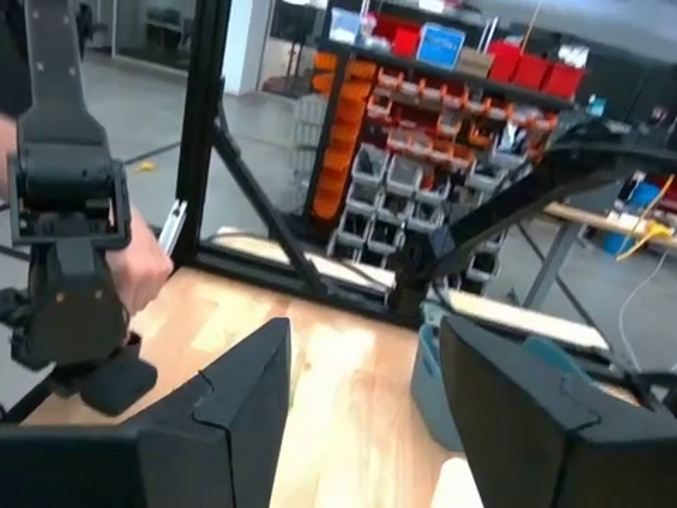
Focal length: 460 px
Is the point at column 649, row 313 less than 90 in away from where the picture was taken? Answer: no
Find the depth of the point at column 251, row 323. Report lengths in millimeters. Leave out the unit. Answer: 629
